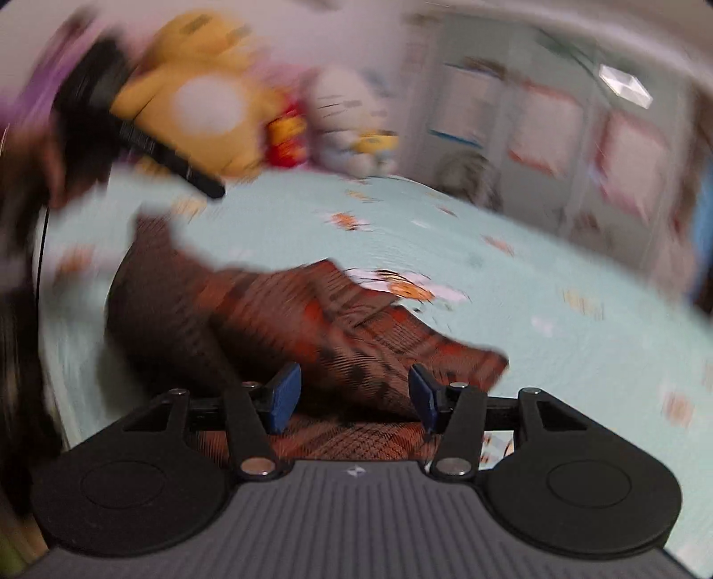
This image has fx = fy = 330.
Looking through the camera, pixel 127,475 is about 4.6 centimeters away.
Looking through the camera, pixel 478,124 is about 222.2 centimeters away.
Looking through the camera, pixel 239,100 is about 86.9 centimeters away.
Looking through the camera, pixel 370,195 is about 111.1 centimeters away.
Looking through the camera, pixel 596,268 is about 106.3 centimeters away.
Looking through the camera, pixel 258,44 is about 111.2 centimeters away.
